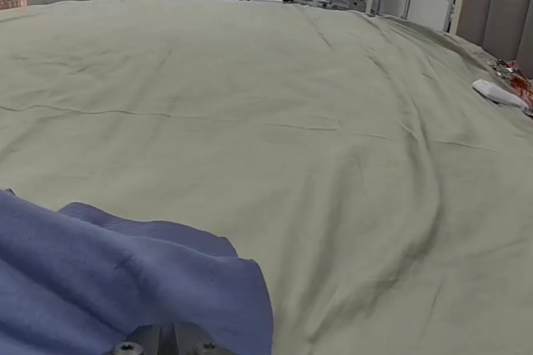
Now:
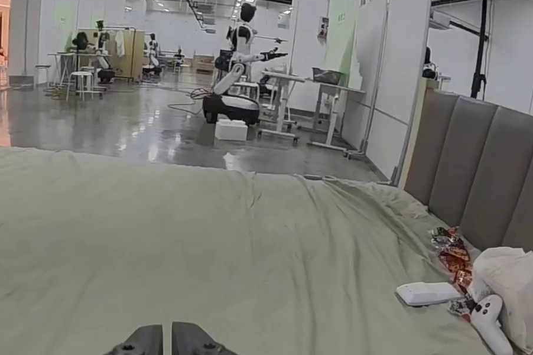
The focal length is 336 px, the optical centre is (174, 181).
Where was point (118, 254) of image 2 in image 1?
[191, 40]
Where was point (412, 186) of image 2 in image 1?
[463, 31]
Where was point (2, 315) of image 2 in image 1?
[76, 82]
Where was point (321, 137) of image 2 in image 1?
hidden
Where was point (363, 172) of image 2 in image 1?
hidden
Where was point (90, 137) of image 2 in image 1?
hidden
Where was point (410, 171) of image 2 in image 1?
[460, 16]
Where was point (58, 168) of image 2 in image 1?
[106, 6]
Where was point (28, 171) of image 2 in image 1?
[75, 11]
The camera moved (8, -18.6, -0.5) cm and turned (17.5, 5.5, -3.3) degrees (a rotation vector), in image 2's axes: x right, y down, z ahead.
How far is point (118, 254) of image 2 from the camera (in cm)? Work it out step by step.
Same point in image 1: (191, 40)
Lens distortion: too large to triangulate
Depth by eye ≈ 55.8 cm
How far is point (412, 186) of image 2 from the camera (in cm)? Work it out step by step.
Same point in image 1: (463, 31)
Lens distortion: too large to triangulate
Depth by eye ≈ 91.4 cm
